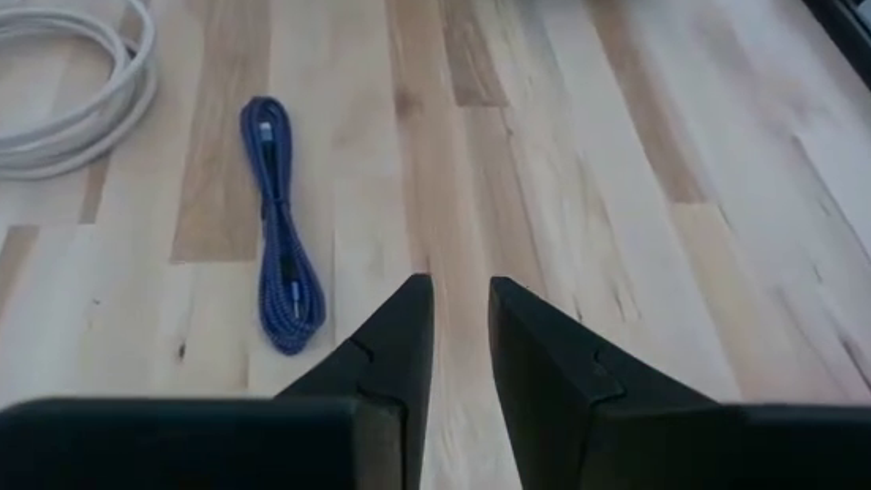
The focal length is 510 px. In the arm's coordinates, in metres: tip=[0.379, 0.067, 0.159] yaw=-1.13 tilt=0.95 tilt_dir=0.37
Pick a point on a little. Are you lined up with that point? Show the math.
Little: at (286, 272)
Spot straight below the gripper: (402, 438)
Error right in the image ~ -0.063 m
Error up in the image ~ 0.078 m
Image right, in the arm's axes = (cos(yaw), sin(yaw)) = (cos(-1.13), sin(-1.13)) = (0.427, -0.904)
Image up, in the arm's axes = (-sin(yaw), cos(yaw)) = (0.904, 0.427)
Move = error right * image right + error up * image up = -0.063 * (0.427, -0.904) + 0.078 * (0.904, 0.427) = (0.044, 0.090) m
Target = tip + move = (0.379, 0.067) + (0.044, 0.090) = (0.423, 0.157) m
Distance to move = sqrt(0.044**2 + 0.090**2) = 0.100 m
Lined up (within 0.02 m)? 0.100 >= 0.02, so no
